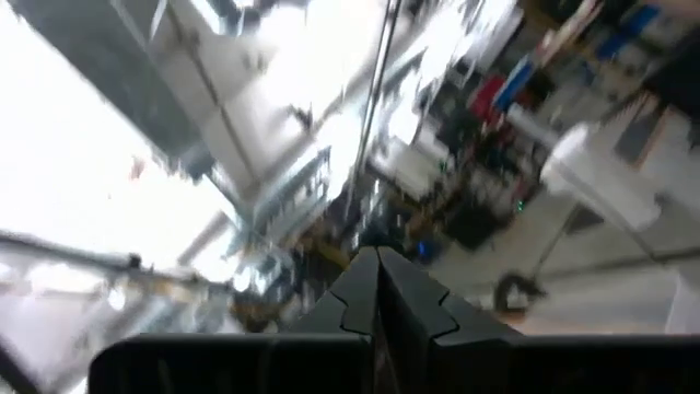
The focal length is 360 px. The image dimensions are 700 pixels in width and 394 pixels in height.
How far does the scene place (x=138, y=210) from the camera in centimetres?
336.1

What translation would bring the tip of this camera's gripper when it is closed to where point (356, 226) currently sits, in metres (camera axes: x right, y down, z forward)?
(0.122, 0.421, 5.659)

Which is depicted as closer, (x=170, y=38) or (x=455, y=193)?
(x=170, y=38)

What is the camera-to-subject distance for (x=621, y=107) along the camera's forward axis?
3.854m

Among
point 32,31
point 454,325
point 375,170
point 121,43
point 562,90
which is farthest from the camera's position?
point 375,170

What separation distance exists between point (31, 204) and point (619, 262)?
400.7cm

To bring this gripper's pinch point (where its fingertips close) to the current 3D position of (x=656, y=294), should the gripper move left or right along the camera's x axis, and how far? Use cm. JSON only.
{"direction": "right", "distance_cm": 26.9}

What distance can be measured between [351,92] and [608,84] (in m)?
3.035

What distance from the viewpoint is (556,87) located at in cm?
462.2

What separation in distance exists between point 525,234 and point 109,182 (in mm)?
4054

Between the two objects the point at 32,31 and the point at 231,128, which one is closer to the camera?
the point at 32,31

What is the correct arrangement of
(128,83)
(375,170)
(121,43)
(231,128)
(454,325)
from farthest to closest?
(375,170), (231,128), (128,83), (121,43), (454,325)

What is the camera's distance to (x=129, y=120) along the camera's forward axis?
9.238 feet

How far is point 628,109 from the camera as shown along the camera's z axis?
3.615m

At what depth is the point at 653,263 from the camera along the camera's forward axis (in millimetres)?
1809

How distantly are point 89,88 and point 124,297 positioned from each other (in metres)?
2.170

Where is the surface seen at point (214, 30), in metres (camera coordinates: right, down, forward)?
(-1.081, -1.372, 2.848)

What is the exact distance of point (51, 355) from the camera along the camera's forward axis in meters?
3.215

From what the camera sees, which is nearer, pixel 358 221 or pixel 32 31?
pixel 32 31

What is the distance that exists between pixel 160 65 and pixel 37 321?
7.931 feet

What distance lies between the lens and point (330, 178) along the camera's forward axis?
5.547m

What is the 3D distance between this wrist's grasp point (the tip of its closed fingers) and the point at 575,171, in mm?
2460

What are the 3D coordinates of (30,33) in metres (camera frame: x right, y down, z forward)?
(-1.872, -0.976, 2.062)

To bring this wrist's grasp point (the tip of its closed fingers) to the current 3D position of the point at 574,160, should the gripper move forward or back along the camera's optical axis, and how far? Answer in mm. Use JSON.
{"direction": "forward", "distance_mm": 2019}

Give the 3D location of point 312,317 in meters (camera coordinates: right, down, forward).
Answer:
(-0.006, 0.021, 0.063)

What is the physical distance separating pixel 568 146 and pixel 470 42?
308.7cm

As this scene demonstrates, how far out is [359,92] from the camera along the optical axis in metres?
4.614
